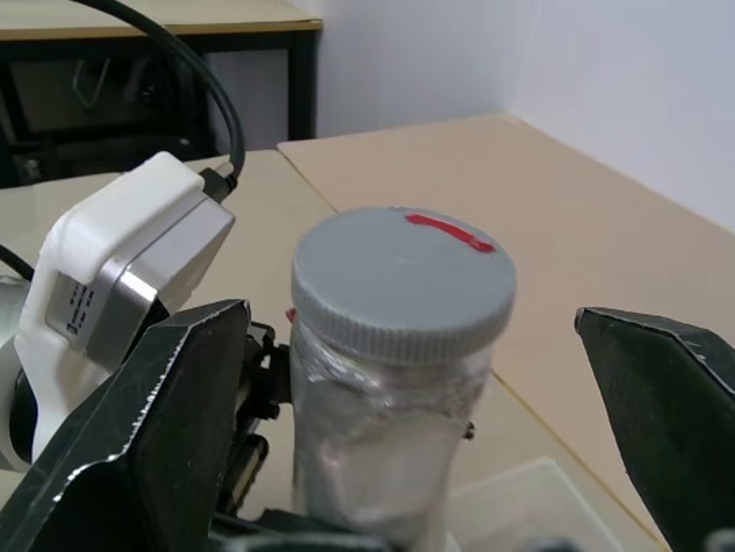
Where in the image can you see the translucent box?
[531,507]

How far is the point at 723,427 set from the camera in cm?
6.5

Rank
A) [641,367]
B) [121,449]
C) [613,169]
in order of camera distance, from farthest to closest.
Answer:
[613,169] > [641,367] > [121,449]

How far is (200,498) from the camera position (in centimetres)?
7.6

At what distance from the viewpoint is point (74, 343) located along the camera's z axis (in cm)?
13.3

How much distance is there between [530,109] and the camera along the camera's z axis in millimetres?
804

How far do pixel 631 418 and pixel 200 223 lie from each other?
10.4 centimetres

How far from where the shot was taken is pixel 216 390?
0.277 ft

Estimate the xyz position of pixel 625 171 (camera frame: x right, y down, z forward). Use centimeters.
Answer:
(34.4, -13.9, 69.9)

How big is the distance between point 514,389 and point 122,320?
290 millimetres

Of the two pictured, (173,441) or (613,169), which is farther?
(613,169)

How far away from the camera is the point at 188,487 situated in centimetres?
7.1

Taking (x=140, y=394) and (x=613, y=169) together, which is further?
(x=613, y=169)

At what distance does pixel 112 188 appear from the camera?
123mm

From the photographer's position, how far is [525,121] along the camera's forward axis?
32.43 inches

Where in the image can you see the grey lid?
(404, 278)

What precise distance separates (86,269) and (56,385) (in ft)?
0.147

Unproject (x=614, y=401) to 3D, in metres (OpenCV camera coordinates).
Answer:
(0.042, 0.021, 0.090)
